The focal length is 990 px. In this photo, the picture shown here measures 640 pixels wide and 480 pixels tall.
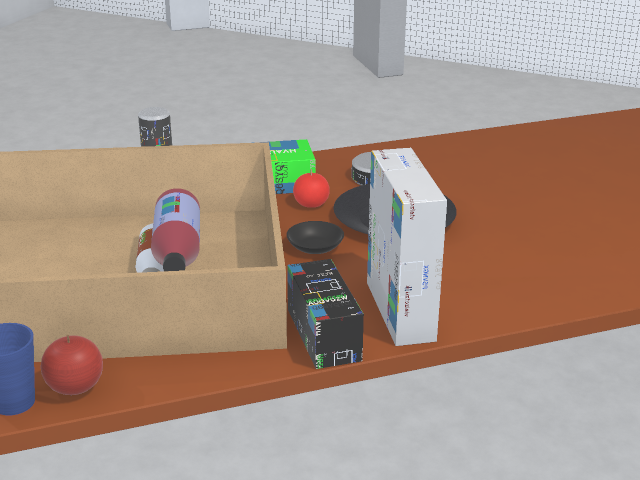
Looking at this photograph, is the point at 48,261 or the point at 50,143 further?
the point at 50,143

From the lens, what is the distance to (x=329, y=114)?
3735mm

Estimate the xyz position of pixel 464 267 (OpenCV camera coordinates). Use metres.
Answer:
(0.216, 0.041, 1.477)

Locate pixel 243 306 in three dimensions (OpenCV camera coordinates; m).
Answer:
(-0.097, 0.084, 1.255)

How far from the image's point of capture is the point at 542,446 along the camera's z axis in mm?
2096

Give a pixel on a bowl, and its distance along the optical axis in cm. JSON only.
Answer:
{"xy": [315, 236], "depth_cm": 154.8}

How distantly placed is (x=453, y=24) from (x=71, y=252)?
3000mm

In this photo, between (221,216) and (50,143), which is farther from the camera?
(50,143)

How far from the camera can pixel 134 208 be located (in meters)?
1.61

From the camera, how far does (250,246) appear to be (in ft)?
5.00

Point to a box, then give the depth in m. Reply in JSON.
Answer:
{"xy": [325, 313], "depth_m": 1.232}

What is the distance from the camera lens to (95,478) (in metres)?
2.01

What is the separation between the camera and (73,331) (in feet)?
4.09

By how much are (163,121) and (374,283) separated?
496 millimetres

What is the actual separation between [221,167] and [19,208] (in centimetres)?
33.0

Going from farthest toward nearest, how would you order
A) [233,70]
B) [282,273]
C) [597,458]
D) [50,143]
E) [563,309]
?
1. [233,70]
2. [50,143]
3. [597,458]
4. [563,309]
5. [282,273]

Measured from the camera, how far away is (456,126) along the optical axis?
143.18 inches

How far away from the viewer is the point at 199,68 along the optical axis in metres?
4.18

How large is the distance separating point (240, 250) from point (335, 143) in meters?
2.02
